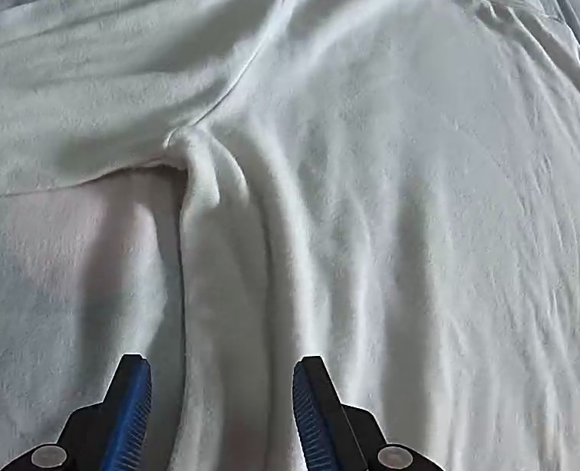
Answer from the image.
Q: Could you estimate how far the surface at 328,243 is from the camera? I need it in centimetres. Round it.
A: Depth: 22 cm.
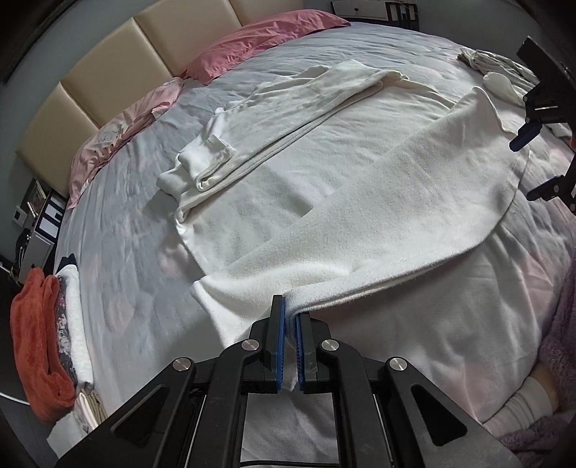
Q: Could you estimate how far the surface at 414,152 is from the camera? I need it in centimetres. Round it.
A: Depth: 19 cm.
